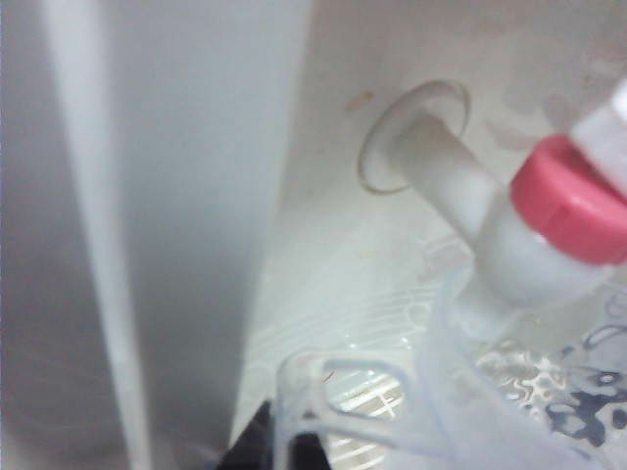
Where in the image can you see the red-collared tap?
[568, 202]

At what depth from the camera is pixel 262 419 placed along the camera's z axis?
87 millimetres

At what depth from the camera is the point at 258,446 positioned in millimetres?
81

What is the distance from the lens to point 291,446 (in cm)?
8.2
